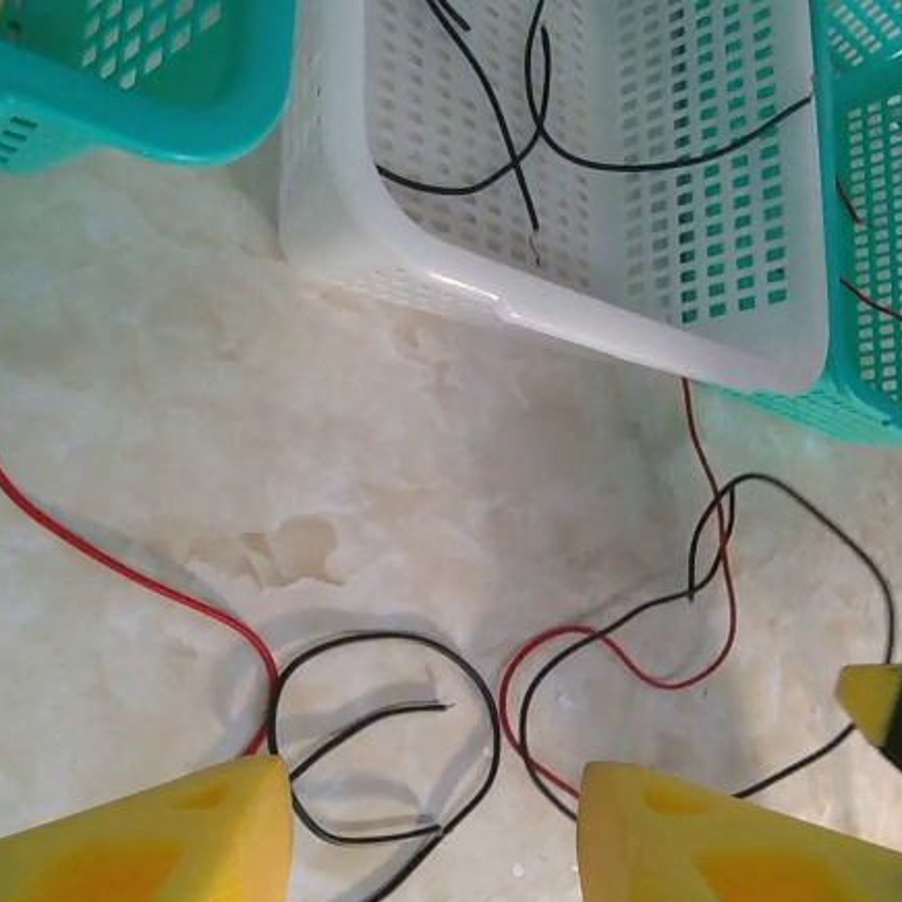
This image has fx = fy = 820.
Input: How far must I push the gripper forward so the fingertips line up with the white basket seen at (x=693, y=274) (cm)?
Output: 35
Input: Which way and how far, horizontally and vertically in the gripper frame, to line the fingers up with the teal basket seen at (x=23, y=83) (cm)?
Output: left by 8 and up by 8
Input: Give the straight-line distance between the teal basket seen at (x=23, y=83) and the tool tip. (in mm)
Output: 163
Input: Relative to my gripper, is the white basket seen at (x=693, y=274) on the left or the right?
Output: right
